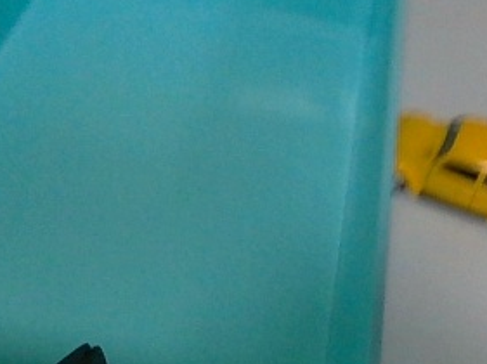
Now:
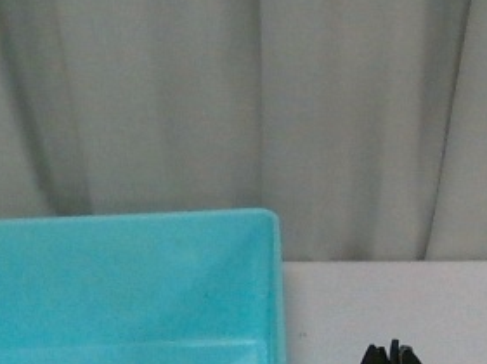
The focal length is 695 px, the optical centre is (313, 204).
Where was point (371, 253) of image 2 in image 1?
out of view
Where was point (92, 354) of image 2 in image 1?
[191, 13]
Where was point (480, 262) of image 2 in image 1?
out of view
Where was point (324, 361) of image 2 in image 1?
[419, 70]
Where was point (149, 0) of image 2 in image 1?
out of view
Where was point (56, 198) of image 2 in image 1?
out of view
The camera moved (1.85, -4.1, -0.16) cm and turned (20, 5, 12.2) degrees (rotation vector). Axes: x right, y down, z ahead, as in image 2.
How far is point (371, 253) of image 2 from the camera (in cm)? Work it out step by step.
Match in image 1: out of view, so can't triangulate
Estimated depth ≈ 55.5 cm
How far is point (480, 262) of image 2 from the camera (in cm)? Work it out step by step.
Match in image 1: out of view, so can't triangulate
Estimated depth ≈ 56.1 cm
